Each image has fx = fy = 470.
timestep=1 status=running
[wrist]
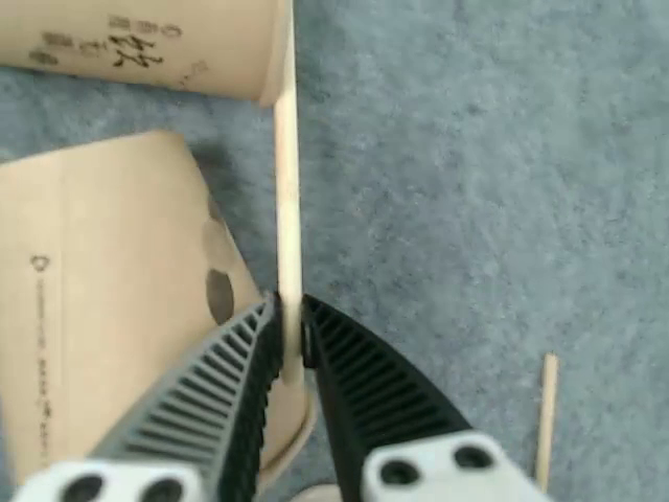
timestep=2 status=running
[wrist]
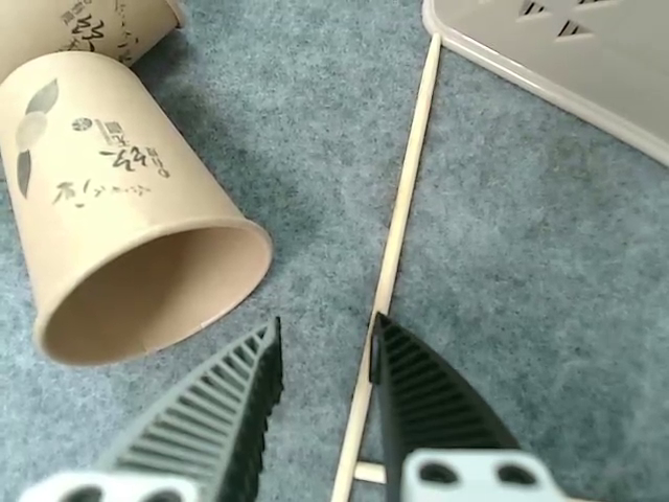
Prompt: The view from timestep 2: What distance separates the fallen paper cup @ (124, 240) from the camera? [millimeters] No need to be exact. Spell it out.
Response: one hundred four millimetres

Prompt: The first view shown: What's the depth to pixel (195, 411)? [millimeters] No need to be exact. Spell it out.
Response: eighty-eight millimetres

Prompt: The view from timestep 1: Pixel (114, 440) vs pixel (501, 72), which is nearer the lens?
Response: pixel (114, 440)

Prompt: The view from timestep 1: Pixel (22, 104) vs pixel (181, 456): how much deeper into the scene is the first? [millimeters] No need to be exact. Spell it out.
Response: sixty-five millimetres

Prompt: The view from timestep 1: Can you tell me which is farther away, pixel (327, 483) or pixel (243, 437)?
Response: pixel (327, 483)

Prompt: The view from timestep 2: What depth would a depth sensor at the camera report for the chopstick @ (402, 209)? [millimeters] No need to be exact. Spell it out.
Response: one hundred fifty-seven millimetres

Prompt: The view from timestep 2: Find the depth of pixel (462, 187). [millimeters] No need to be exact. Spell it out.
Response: one hundred fifty-nine millimetres

